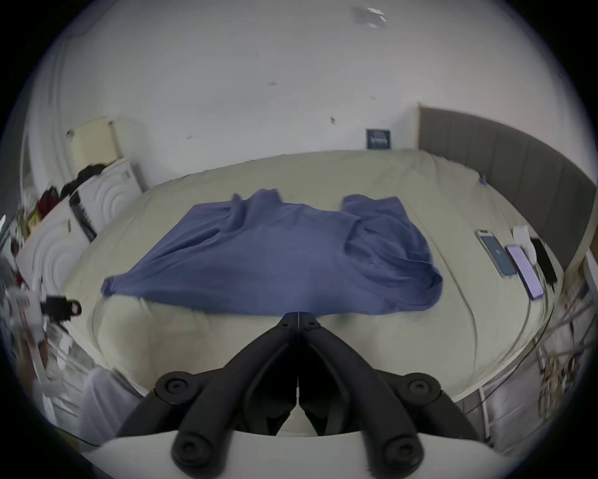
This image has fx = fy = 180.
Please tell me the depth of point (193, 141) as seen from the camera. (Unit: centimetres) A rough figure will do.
Approx. 100 centimetres.
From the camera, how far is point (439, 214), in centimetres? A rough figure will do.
Approx. 38 centimetres.
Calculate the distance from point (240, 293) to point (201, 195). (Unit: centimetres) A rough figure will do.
Approx. 55 centimetres.
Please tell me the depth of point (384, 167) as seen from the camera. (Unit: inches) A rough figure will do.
Approx. 28 inches.
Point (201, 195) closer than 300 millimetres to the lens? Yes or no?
No.
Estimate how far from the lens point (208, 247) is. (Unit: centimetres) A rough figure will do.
Approx. 33 centimetres.
